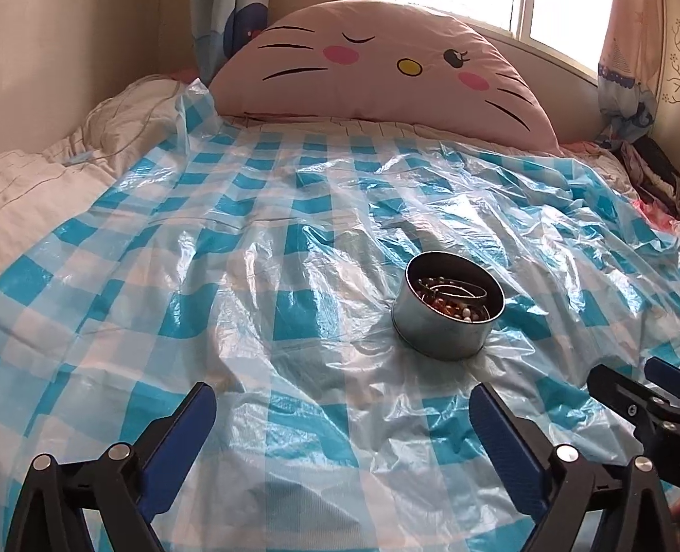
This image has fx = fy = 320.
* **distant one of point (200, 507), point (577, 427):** Point (577, 427)
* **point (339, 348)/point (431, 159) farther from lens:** Point (431, 159)
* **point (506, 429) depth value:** 7.8 cm
